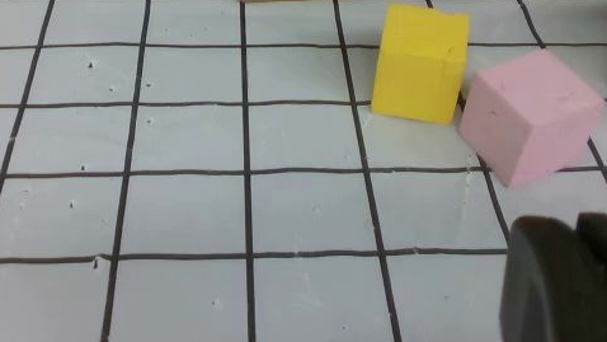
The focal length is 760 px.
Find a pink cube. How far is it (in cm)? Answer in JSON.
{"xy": [530, 116], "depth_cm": 29.2}
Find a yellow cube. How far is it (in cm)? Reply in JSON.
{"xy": [419, 64], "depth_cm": 32.0}
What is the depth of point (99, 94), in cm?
34.6
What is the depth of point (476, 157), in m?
0.324
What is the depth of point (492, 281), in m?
0.279
